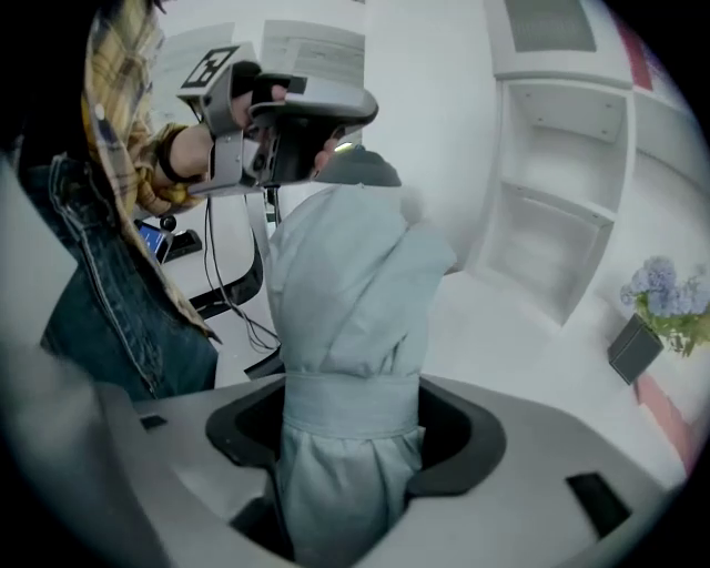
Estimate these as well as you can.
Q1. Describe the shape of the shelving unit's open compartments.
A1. Rectangular and box-like

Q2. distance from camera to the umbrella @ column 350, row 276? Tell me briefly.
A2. Roughly 76 millimetres.

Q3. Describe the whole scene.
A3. A folded umbrella stands upright between the dark jaws of a gripper in a bright, mostly white room. On the left, a person in a plaid shirt and jeans holds a grey and black handheld device. White shelving and a dark vase of flowers are on the right.

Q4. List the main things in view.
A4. Folded umbrella, gripper, person, handheld device, cables, white shelves, flowers in a dark vase

